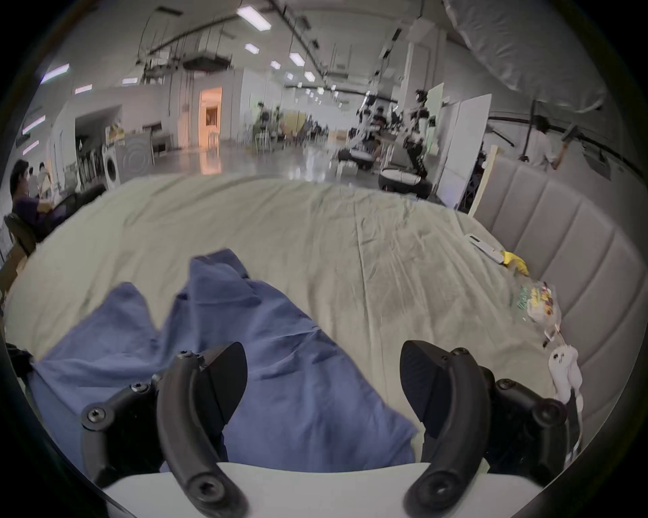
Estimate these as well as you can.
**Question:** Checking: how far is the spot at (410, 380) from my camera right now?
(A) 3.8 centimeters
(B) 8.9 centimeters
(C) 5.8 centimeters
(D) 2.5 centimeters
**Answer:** B

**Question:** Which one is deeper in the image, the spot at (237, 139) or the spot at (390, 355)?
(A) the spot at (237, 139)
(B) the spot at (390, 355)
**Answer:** A

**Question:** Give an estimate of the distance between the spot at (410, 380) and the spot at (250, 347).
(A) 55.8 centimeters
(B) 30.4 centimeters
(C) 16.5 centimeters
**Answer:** C

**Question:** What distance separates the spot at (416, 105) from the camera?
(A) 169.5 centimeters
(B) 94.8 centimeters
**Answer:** A

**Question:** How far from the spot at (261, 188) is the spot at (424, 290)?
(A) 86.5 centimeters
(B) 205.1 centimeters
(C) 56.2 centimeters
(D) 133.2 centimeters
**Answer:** C

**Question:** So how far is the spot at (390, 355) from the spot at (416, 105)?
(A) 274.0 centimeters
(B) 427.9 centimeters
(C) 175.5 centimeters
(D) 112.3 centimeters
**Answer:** A

